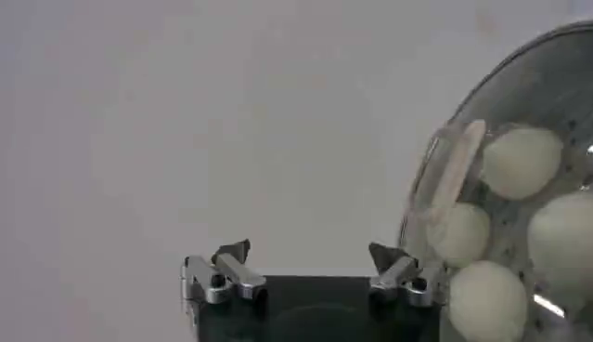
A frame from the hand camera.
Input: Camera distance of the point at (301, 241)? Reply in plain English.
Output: The point at (301, 241) has a depth from the camera of 64.5 cm.
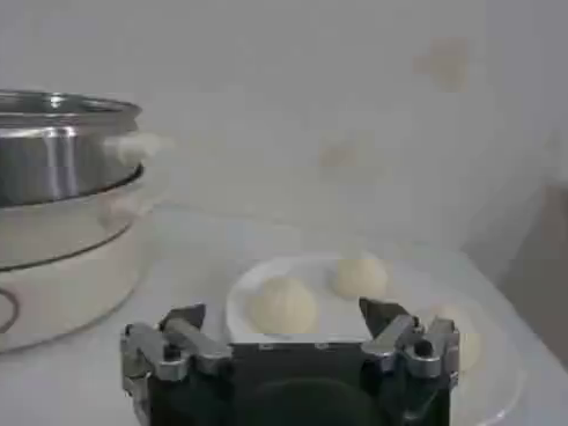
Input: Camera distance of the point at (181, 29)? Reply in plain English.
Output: The point at (181, 29) has a depth from the camera of 66.4 cm.
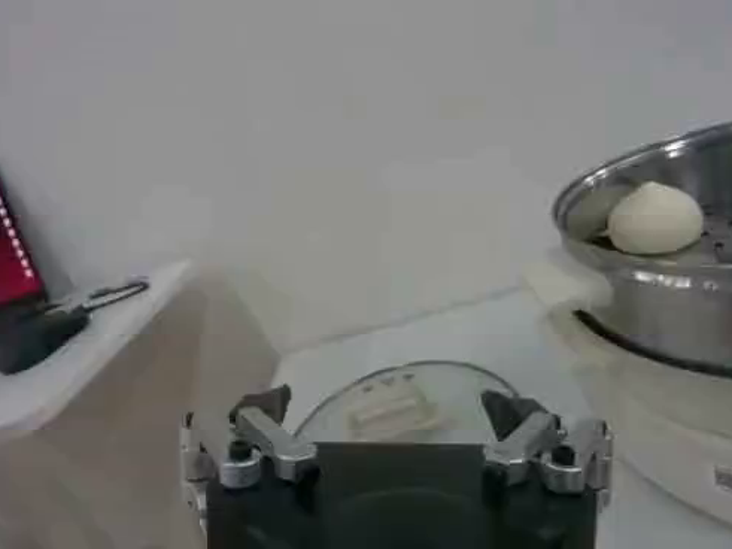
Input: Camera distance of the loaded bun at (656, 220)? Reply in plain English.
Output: The loaded bun at (656, 220) has a depth from the camera of 42.9 cm.
